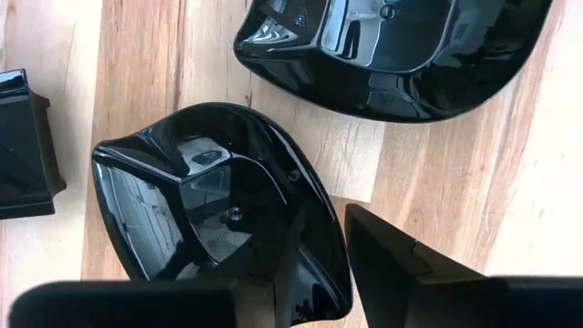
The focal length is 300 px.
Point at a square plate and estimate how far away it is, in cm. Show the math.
Position in the image: (22, 145)
Endpoints: (33, 92), (33, 216)
Size in pixels = 216 - 92 = 124 px
Actual size ≈ 5.5 cm
Distance = focal length · actual size / size in pixels = 300 · 5.5 / 124 = 13.3 cm
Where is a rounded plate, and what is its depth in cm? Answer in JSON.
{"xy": [209, 200], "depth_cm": 10.5}
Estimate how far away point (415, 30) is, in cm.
10.5
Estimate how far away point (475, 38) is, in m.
0.10
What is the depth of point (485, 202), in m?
0.12
